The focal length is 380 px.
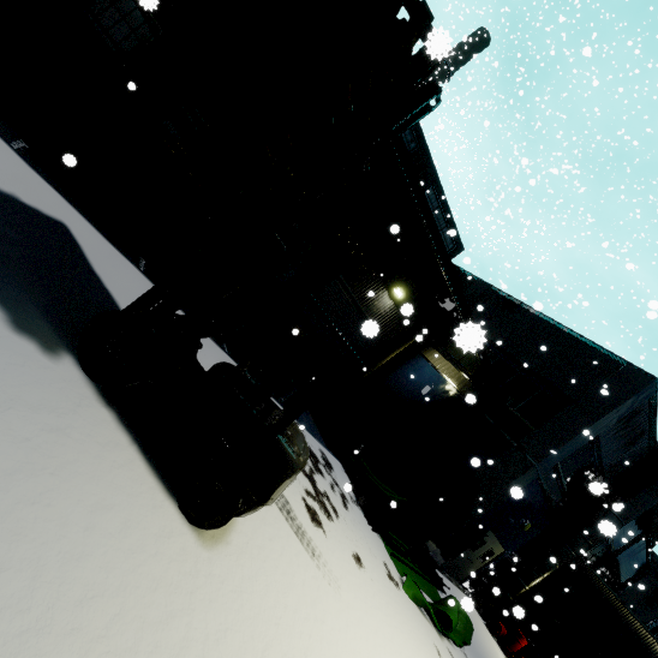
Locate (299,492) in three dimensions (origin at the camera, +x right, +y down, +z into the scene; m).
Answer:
(-0.54, 2.94, 6.89)

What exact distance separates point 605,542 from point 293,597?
25.7 meters

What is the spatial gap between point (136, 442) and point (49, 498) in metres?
1.18

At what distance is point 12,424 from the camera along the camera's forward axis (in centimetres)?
255

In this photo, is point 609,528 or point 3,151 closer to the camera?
point 609,528

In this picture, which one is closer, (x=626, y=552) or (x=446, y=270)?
(x=446, y=270)

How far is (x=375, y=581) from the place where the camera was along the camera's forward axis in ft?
24.5

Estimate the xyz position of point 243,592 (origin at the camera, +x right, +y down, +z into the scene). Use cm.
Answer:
(-83, 252, 365)

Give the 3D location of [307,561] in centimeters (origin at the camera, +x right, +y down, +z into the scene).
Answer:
(-31, 326, 540)

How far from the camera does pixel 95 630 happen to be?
7.17 feet

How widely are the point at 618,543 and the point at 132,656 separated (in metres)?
29.3

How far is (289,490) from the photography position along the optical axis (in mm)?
6537

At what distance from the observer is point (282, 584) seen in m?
4.40

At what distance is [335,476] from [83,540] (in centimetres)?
832

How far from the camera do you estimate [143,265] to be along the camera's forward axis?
24.0 feet

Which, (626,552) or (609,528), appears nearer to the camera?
(609,528)

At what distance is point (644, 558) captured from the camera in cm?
2717

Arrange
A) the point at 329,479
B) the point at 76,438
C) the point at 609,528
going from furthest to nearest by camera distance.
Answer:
the point at 329,479
the point at 609,528
the point at 76,438

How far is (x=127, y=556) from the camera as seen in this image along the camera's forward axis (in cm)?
273

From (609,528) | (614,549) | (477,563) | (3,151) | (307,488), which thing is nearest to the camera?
(609,528)

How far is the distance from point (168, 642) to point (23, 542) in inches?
47.8

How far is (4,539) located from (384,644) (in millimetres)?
5902

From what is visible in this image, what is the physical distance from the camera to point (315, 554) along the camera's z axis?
5.76 metres
